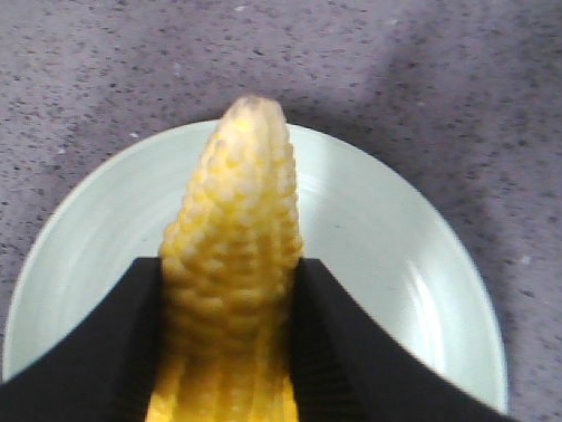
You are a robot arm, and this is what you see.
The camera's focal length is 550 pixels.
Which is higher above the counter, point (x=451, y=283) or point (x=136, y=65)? Point (x=451, y=283)
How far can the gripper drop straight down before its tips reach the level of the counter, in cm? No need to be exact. 12 cm
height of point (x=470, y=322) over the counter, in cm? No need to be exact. 3 cm
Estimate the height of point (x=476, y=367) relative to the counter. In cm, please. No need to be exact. 3 cm
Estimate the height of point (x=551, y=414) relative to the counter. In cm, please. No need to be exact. 0 cm
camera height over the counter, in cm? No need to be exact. 24 cm
